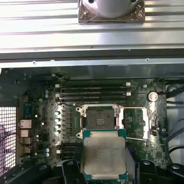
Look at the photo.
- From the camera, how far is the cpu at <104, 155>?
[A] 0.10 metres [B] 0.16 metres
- [B] 0.16 metres
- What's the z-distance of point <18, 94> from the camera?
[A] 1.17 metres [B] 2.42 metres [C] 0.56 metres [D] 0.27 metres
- [D] 0.27 metres
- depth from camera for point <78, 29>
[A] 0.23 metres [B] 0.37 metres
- [B] 0.37 metres
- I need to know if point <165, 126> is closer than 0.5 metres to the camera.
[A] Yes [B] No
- [A] Yes
